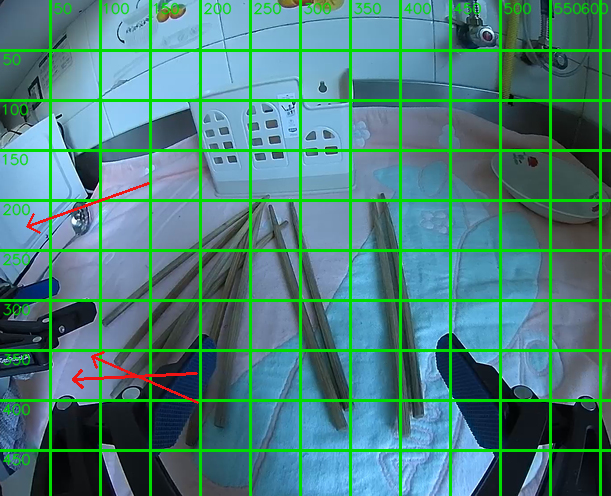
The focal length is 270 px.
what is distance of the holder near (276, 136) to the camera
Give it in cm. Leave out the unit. 28.7
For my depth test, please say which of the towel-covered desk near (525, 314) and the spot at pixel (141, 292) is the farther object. spot at pixel (141, 292)
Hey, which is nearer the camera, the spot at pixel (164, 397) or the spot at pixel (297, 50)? spot at pixel (164, 397)
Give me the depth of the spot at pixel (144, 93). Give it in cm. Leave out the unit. 41.3
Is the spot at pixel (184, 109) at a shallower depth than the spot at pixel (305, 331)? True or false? False
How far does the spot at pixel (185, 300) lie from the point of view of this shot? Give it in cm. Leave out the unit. 22.4
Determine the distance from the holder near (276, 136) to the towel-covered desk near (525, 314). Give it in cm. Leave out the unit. 29.7
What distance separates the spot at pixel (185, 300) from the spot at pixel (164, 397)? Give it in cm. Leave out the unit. 17.2
